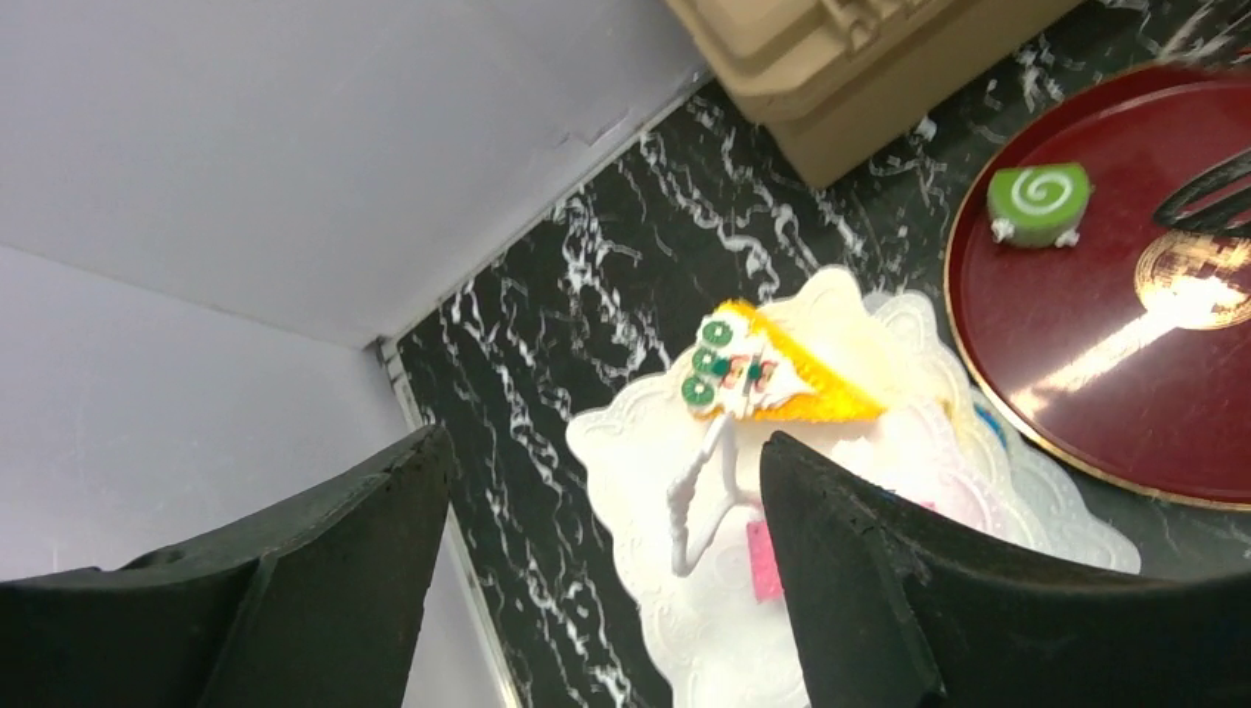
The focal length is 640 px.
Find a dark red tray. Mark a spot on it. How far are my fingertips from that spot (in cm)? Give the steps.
Where the fingertips would meet: pixel (603, 436), depth ≈ 14.9 cm
Dark red tray: pixel (1101, 328), depth ≈ 43.1 cm
Forward = object depth - fingertip depth = 43.1 - 14.9 = 28.2 cm
Right of the fingertips ≈ 33.6 cm
Down from the fingertips ≈ -4.0 cm
Distance = √(forward² + right² + down²) = √(28.2² + 33.6² + (-4.0)²) = 44.0 cm
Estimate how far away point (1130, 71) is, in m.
0.441
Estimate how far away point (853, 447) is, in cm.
24.9
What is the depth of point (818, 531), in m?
0.106
